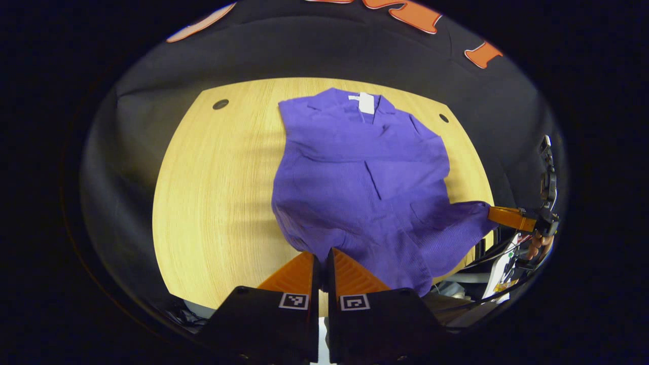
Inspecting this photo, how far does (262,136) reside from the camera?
0.359 meters

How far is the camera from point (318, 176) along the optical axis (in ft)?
1.090

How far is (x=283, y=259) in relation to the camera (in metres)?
0.272

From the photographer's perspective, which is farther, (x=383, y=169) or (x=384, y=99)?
(x=384, y=99)

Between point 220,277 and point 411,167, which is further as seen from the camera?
point 411,167

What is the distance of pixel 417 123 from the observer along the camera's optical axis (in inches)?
16.89

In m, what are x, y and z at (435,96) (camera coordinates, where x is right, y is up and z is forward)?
(0.535, 0.487, 0.520)

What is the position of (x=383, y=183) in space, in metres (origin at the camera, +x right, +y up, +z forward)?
(0.130, 0.008, 0.335)

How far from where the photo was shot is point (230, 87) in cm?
42.5

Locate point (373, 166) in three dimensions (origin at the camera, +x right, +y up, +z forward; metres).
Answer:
(0.114, 0.052, 0.350)

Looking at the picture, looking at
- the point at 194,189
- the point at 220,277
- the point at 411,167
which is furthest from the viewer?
the point at 411,167

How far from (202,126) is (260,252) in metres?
0.433

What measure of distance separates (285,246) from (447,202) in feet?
1.302

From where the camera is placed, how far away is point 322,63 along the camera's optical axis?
0.395 metres

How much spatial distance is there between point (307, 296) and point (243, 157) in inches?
13.70

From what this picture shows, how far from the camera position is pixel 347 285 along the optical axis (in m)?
0.085

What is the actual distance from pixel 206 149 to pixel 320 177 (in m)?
0.311

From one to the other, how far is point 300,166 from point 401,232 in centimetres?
25.8

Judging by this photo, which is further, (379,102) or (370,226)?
(379,102)

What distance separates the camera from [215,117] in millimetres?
371

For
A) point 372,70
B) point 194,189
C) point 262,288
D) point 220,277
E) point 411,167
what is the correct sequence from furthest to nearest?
point 372,70
point 411,167
point 194,189
point 220,277
point 262,288

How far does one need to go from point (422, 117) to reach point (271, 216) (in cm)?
60.8

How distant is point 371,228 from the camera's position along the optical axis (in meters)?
0.294
